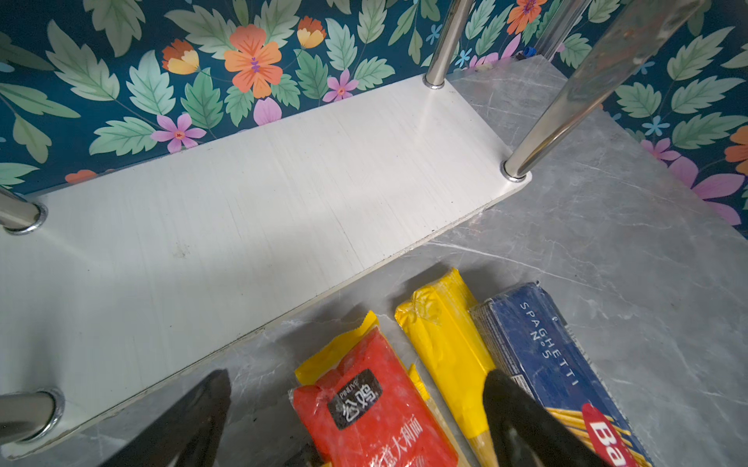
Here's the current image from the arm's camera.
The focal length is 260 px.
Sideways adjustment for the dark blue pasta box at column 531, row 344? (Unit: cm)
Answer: 15.1 to the right
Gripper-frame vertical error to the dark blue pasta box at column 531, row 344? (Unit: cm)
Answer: 9.1 down
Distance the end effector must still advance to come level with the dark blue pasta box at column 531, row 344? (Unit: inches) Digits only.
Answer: 3.9
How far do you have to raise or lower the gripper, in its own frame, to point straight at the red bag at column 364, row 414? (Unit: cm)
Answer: 9.8 down
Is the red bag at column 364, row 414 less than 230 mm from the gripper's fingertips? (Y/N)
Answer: Y
